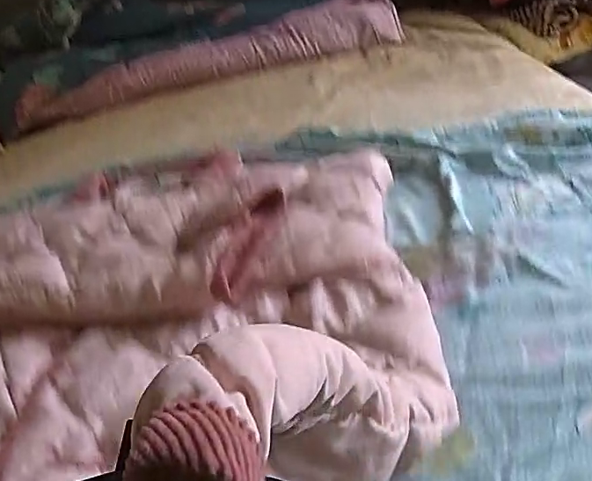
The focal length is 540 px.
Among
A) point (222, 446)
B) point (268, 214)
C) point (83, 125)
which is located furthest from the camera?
point (83, 125)

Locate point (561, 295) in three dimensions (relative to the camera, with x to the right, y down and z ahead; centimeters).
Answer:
(19.7, 3.4, 36.3)

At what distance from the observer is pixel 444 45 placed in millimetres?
1207

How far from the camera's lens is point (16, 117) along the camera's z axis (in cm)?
143.9

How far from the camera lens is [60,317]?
407 mm

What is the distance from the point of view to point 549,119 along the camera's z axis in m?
0.681

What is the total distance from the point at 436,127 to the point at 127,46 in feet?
3.532

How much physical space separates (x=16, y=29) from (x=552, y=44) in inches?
67.72

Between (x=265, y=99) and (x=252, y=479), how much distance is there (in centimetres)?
105.1

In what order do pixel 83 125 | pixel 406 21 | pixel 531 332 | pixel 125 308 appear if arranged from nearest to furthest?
1. pixel 531 332
2. pixel 125 308
3. pixel 83 125
4. pixel 406 21

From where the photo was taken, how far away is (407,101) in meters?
0.884

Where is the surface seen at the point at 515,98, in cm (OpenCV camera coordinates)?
(36.0, -23.2, 80.6)

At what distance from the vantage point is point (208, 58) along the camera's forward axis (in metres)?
1.371

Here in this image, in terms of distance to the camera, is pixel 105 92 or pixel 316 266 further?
pixel 105 92

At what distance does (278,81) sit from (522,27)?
33.62 inches

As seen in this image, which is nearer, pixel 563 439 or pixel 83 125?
pixel 563 439

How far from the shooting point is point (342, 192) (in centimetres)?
47.6

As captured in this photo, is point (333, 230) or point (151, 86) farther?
point (151, 86)

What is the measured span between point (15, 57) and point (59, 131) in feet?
1.671

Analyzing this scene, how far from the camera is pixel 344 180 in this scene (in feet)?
1.623

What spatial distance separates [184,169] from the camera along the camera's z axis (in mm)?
698

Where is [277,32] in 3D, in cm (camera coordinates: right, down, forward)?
(-3.1, -55.9, 137.8)

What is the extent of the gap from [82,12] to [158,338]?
1.543 metres
